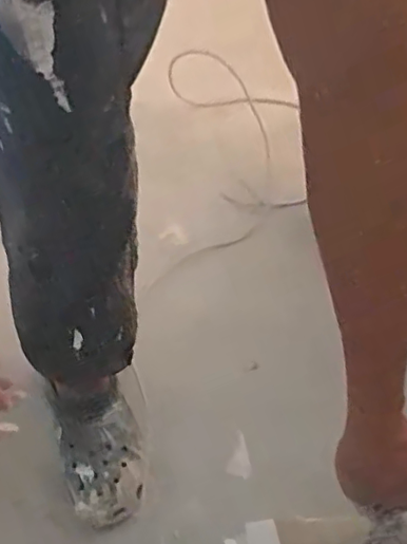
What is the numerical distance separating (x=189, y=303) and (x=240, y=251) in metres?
0.13

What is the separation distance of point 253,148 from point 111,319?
650 mm

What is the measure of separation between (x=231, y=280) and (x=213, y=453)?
1.091 ft

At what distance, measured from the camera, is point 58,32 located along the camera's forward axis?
420 mm

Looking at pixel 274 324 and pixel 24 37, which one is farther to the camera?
pixel 274 324

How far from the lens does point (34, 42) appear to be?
41.8cm

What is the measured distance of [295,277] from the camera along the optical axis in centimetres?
101.9

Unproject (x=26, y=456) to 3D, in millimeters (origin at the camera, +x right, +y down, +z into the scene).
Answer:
(-239, 250, 773)

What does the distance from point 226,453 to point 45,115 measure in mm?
543

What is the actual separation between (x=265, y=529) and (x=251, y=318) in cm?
39.6

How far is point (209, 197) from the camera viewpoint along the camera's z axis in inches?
45.38

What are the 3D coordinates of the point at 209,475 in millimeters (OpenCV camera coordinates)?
(8, 276, 790)

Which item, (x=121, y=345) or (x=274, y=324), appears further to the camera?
(x=274, y=324)

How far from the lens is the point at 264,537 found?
2.166 ft

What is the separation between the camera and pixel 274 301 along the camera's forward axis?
100.4 centimetres

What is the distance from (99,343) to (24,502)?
0.26 m

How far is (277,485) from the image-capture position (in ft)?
2.48

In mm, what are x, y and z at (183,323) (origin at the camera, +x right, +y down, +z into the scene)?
(-34, 89, 1012)

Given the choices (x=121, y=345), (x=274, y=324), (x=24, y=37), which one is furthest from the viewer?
(x=274, y=324)

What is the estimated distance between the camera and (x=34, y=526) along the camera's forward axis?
28.49 inches

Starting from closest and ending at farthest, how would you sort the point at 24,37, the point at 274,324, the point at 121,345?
1. the point at 24,37
2. the point at 121,345
3. the point at 274,324

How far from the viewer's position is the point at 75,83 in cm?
43.8
